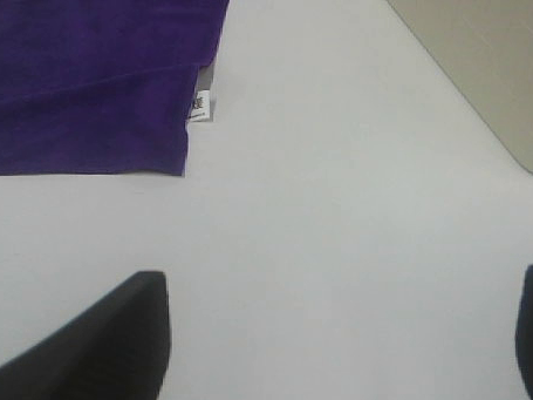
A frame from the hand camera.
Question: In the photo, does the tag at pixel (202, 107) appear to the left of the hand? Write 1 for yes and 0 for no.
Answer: 1

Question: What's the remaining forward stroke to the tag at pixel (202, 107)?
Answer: 35.6 centimeters

